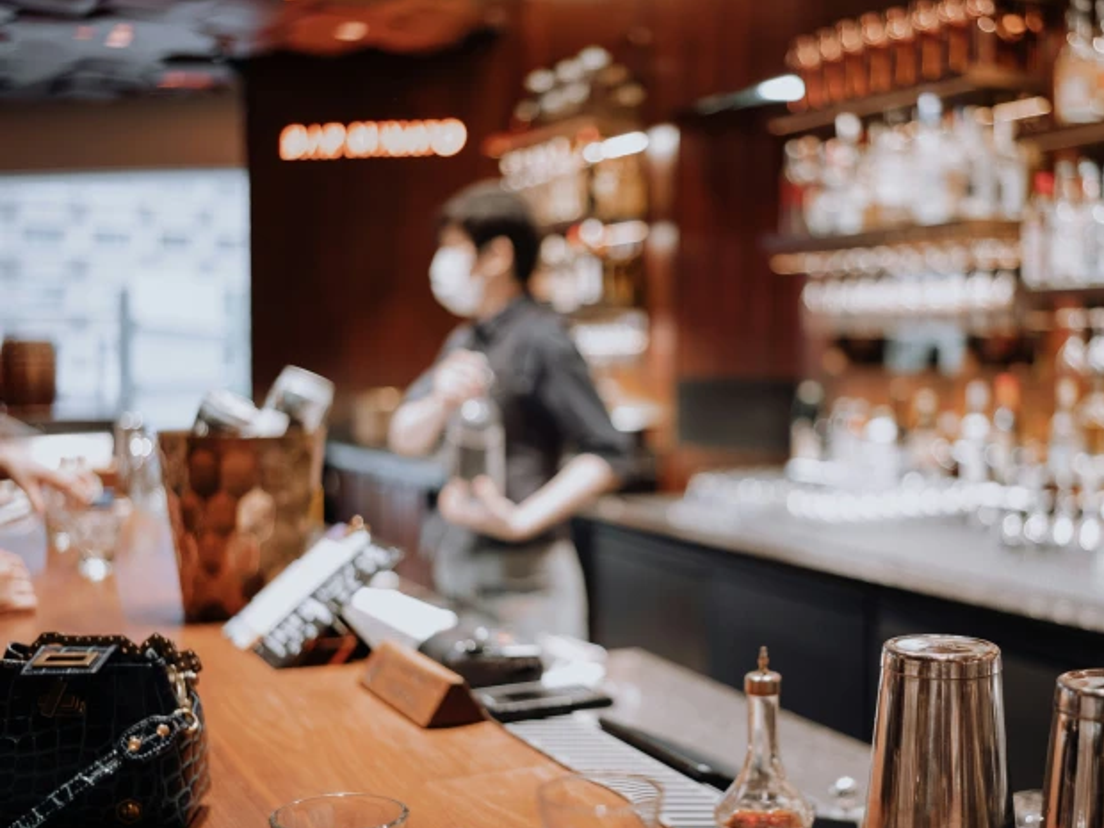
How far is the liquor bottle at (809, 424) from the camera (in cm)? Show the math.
Edge pixels: (808, 378), (806, 459)
Real size ≈ 32.8 cm
Size in pixels = sqrt((808 - 806)^2 + (459 - 378)^2) = 81 px
Focal length ≈ 1310 px
Distance from the camera = focal length * real size / size in pixels = 1310 * 32.8 / 81 = 530.5 cm
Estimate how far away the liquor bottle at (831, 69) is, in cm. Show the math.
Edge pixels: (829, 27), (836, 103)
Real size ≈ 27.9 cm
Size in pixels = sqrt((836 - 829)^2 + (103 - 27)^2) = 76 px
Distance from the camera = focal length * real size / size in pixels = 1310 * 27.9 / 76 = 480.9 cm
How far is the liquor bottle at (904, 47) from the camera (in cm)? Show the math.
Edge pixels: (898, 7), (907, 87)
Real size ≈ 27.3 cm
Size in pixels = sqrt((907 - 898)^2 + (87 - 7)^2) = 81 px
Distance from the camera = focal length * real size / size in pixels = 1310 * 27.3 / 81 = 441.5 cm
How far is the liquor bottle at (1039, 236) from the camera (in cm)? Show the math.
Edge pixels: (1039, 170), (1034, 288)
Real size ≈ 34.8 cm
Size in pixels = sqrt((1039 - 1034)^2 + (288 - 170)^2) = 118 px
Distance from the camera = focal length * real size / size in pixels = 1310 * 34.8 / 118 = 386.3 cm
